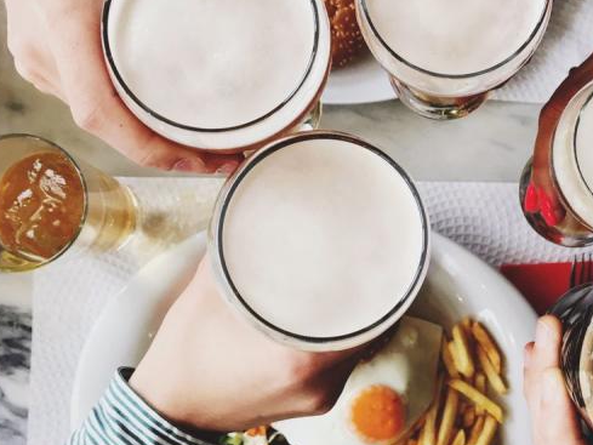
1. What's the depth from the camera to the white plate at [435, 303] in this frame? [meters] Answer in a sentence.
It's 0.671 m away.
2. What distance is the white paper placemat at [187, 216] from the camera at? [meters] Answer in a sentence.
The depth is 0.685 m.
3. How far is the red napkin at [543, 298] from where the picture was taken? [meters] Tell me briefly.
0.675 m or so.
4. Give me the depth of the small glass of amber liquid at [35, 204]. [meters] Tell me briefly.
Somewhere near 0.666 m.
